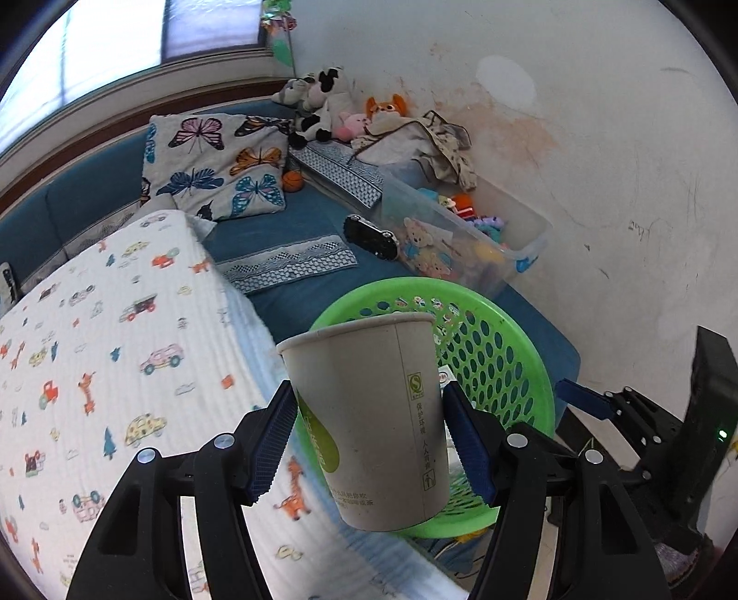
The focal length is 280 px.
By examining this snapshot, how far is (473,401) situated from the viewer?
14.67 inches

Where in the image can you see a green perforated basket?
(517,369)

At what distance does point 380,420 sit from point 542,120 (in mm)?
835

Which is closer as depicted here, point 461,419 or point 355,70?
point 461,419

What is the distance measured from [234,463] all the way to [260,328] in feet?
0.718

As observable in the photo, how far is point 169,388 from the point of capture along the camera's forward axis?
0.206 metres

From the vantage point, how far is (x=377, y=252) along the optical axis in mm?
804

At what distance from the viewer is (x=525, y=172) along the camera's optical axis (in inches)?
25.21

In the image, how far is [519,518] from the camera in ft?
0.144

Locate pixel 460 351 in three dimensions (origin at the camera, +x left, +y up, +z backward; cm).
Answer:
(-12.7, -5.0, -37.4)

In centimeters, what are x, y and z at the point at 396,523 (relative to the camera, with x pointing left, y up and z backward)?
(-1.1, -8.0, -8.7)

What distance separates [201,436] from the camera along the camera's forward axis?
0.188 meters

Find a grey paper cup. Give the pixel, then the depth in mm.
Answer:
(374, 416), 89 mm

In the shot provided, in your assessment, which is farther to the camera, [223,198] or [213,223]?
[223,198]

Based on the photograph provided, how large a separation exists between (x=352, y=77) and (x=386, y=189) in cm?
69.6

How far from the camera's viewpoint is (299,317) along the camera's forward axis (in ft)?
2.143

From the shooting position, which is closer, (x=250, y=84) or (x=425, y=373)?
(x=425, y=373)

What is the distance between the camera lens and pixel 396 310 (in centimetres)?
33.5

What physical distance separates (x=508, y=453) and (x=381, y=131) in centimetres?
100.1
